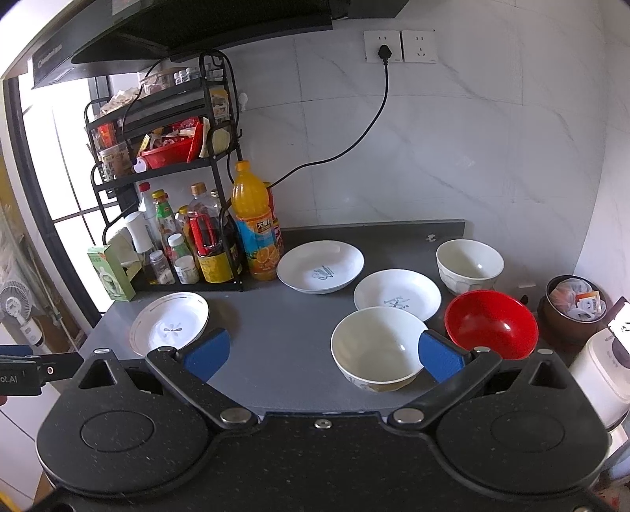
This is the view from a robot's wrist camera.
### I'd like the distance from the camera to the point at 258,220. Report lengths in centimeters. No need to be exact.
65

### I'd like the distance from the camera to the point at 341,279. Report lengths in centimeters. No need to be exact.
70

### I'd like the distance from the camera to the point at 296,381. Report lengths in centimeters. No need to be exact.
48

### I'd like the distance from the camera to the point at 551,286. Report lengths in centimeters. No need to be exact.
74

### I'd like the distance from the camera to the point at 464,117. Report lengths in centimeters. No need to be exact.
63

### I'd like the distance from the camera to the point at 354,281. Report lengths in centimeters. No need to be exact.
69

